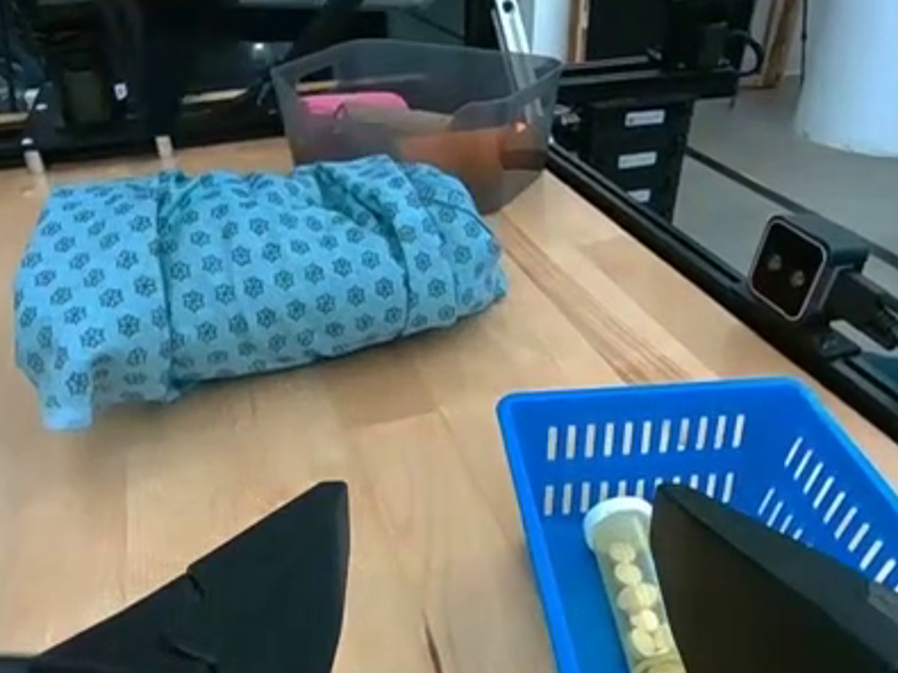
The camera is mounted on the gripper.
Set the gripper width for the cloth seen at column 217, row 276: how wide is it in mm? 109
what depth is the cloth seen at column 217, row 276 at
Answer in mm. 358
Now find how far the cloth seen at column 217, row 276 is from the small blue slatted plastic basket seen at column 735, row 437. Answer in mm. 246
